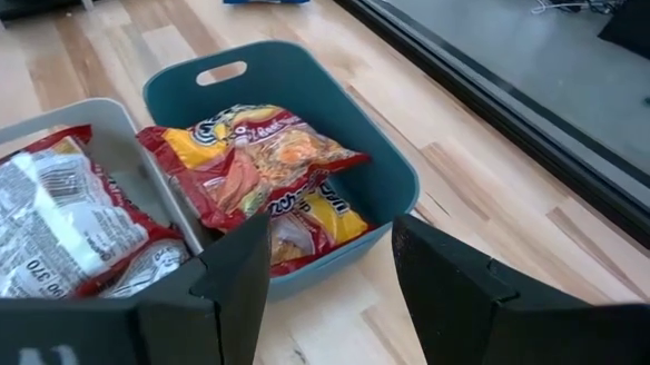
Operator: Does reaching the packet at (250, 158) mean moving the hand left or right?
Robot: Left
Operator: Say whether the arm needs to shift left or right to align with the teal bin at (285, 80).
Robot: Left
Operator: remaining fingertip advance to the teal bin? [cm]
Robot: 27.0 centimeters
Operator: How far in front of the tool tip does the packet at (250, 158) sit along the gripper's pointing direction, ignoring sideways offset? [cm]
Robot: 12.1 centimeters
